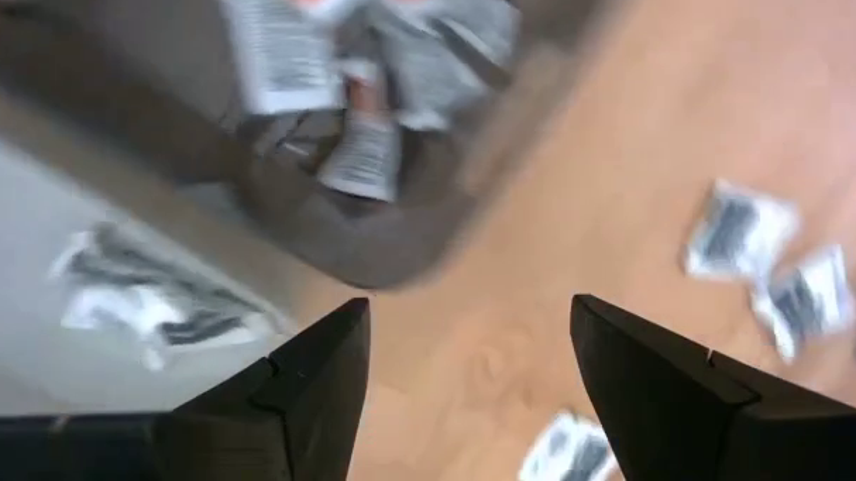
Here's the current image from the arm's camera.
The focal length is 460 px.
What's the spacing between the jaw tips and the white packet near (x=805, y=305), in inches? ~10.1 in
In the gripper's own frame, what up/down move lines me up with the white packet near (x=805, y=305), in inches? 2.9 in down
